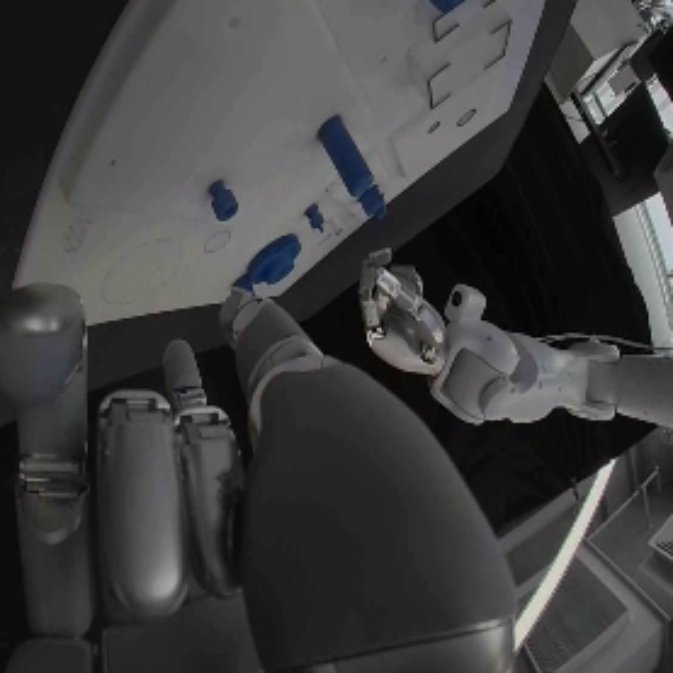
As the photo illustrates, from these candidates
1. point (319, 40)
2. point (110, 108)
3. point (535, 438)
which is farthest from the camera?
point (535, 438)

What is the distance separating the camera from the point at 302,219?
31.4cm

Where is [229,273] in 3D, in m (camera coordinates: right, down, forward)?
(-0.102, -0.051, 0.305)

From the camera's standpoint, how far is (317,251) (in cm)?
43.2

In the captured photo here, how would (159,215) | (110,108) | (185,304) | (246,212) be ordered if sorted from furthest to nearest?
(185,304) > (246,212) > (159,215) > (110,108)

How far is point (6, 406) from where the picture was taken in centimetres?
18.5

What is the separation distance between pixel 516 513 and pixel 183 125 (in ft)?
5.473

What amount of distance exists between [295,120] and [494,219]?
145.8 cm

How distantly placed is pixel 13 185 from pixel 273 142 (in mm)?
126

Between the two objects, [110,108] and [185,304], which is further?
[185,304]

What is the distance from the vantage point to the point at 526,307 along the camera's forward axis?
4.592 ft

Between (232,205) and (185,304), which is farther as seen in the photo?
(185,304)

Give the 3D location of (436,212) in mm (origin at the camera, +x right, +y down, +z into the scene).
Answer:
(227, -224, 719)

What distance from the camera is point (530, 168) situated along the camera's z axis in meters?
1.358

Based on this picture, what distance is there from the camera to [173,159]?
12.4 cm

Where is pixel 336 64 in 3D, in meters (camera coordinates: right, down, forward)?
(0.004, -0.104, 0.140)

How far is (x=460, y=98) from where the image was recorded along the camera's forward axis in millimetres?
257

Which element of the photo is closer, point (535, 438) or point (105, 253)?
point (105, 253)

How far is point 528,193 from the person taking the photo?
1.366 m

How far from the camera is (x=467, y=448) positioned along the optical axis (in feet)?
4.243

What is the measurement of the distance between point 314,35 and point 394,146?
17.7 cm

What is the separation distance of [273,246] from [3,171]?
24.2 centimetres

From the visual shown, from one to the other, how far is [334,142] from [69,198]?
5.36 inches
